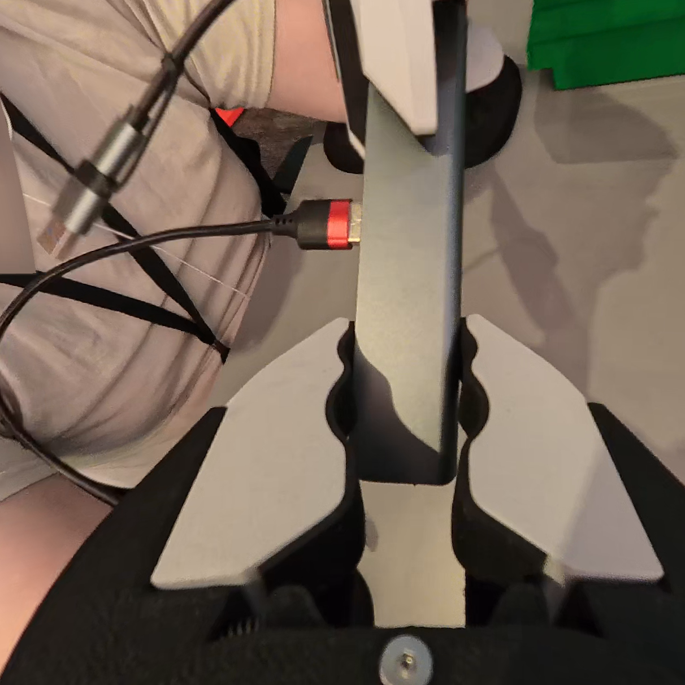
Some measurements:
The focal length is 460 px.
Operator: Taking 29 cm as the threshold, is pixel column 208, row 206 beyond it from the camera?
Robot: Yes
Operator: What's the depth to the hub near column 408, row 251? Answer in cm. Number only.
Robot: 12.2
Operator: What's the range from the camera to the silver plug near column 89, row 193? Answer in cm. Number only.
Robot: 14.9
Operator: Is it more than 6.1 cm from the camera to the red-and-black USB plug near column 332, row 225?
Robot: Yes
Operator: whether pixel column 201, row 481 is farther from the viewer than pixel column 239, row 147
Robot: No
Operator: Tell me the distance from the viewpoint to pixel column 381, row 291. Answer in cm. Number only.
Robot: 12.2
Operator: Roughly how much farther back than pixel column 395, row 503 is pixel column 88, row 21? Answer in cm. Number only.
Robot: 4.6
